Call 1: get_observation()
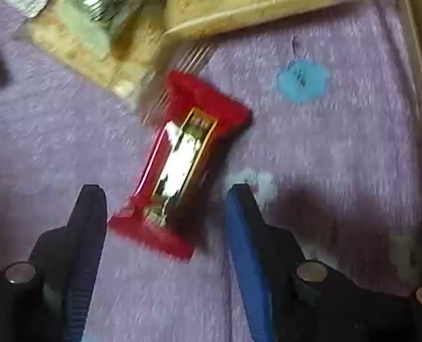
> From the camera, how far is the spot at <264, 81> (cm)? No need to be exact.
15 centimeters
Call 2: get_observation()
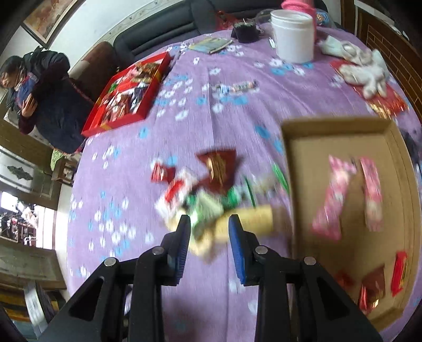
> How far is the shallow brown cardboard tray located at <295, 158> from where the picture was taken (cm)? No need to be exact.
19 centimeters
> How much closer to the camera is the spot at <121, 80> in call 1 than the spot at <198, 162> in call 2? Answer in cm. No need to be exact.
8 centimeters
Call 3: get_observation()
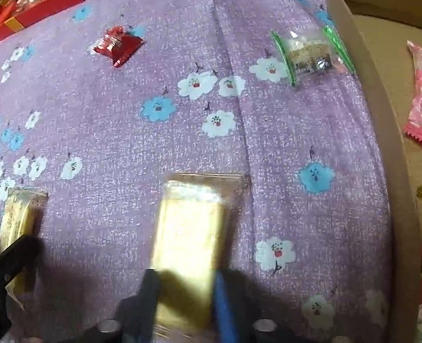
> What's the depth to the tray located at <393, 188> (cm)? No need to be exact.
11 centimeters
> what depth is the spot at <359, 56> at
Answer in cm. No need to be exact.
13 centimeters
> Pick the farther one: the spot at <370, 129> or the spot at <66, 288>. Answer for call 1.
the spot at <370, 129>
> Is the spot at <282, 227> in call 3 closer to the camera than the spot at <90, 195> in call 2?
yes
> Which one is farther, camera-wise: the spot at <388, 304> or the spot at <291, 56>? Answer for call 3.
the spot at <291, 56>
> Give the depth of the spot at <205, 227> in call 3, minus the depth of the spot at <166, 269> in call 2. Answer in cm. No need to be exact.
6 centimeters
